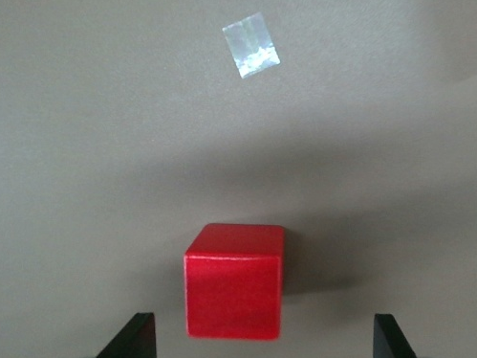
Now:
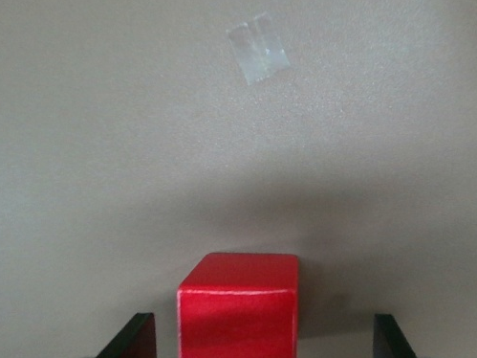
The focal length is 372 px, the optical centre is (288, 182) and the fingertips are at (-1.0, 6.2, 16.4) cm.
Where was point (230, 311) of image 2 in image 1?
[228, 273]
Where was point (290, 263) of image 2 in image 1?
[277, 234]
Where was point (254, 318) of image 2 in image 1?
[247, 279]
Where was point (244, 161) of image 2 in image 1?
[238, 145]
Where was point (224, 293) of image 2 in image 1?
[222, 259]
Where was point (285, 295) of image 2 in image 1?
[272, 261]
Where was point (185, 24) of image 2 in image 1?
[186, 21]
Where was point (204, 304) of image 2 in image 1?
[206, 268]
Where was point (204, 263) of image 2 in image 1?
[204, 233]
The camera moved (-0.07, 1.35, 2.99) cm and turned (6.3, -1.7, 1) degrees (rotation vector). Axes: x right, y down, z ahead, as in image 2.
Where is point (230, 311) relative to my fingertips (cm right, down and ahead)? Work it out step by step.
In image 1: (228, 273)
Lens distortion: small
With the camera's turn undone = (228, 273) rotated by (-6.3, 1.7, -1) degrees = (239, 318)
Shift in x = 239 - 230 = 9 px, too small to triangulate
Depth ≈ 14.8 cm
Right of the camera = (x - centre x) × depth / focal length = (230 - 288) × 14.8 / 372 = -2.3 cm
Down from the camera = (y - centre y) × depth / focal length = (311 - 182) × 14.8 / 372 = 5.1 cm
From the fingertips = (right, down, depth) - fingertips = (-2.3, 5.1, 14.8) - (-1.0, 6.2, 16.4) = (-1.3, -1.1, -1.6) cm
Between the fingers? maybe
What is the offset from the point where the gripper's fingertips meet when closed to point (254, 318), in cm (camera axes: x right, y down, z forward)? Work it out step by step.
In image 1: (247, 279)
Lens distortion: small
With the camera's turn undone = (247, 279) rotated by (-6.3, 1.7, -1) degrees = (259, 324)
Shift in y = 324 - 318 = 6 px, too small to triangulate
Depth ≈ 14.8 cm
Right of the camera = (x - centre x) × depth / focal length = (254 - 288) × 14.8 / 372 = -1.4 cm
Down from the camera = (y - centre y) × depth / focal length = (318 - 182) × 14.8 / 372 = 5.4 cm
From the fingertips = (right, down, depth) - fingertips = (-1.4, 5.4, 14.8) - (-1.0, 6.2, 16.4) = (-0.4, -0.8, -1.6) cm
Between the fingers? yes
